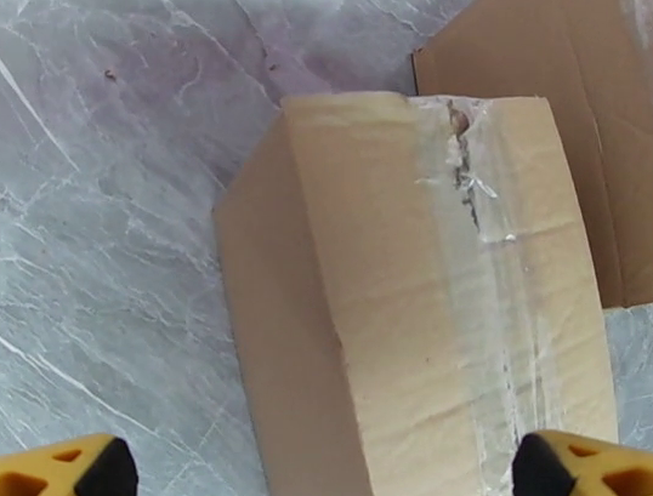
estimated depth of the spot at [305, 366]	192mm
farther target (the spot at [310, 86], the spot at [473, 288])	The spot at [310, 86]
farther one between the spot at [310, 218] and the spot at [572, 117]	The spot at [572, 117]
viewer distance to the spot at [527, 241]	199mm
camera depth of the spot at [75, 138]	286mm
